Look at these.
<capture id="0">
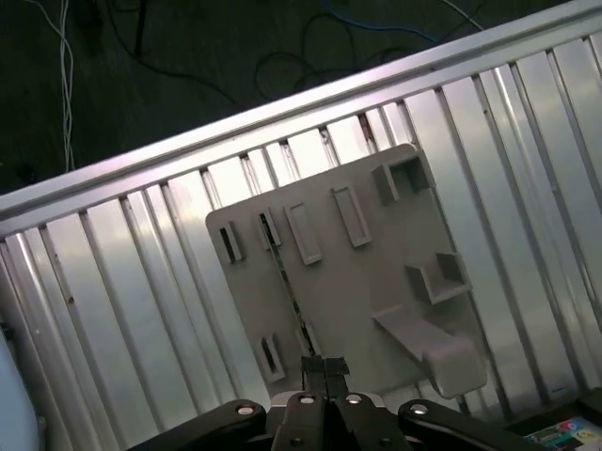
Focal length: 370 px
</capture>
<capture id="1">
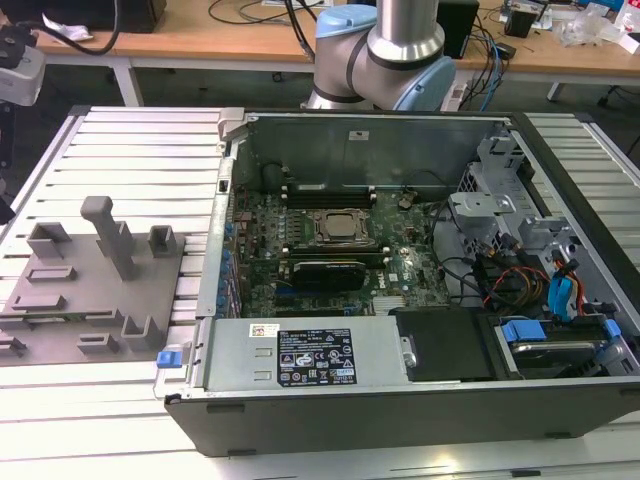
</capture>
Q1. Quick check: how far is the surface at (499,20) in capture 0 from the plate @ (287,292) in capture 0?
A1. Looks like 51.9 inches.

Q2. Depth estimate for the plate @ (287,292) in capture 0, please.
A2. Around 13.5 inches.

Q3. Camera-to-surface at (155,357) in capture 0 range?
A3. About 13.7 inches from the camera.

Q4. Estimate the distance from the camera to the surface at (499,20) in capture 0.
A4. The surface at (499,20) in capture 0 sits about 47.4 inches away.

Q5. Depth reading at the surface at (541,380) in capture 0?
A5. The depth is 14.2 inches.

